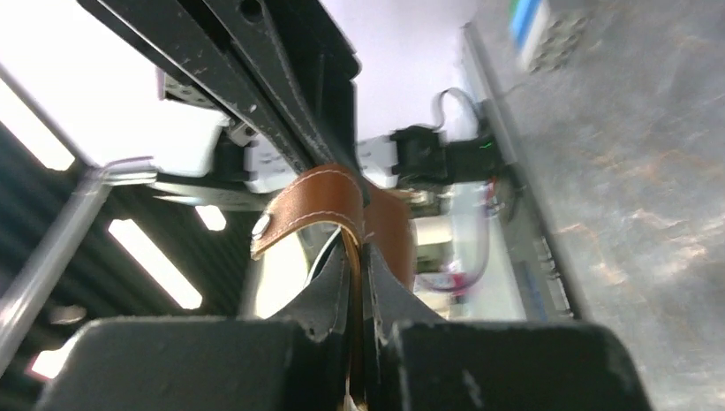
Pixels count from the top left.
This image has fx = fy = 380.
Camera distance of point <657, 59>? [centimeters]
21.0 centimeters
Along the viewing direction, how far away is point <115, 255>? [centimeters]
248.4 centimeters
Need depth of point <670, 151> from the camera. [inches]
8.1 inches
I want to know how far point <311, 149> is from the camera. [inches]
5.6 inches
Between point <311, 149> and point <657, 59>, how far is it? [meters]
0.204 meters
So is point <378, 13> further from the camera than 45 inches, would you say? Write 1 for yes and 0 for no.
0
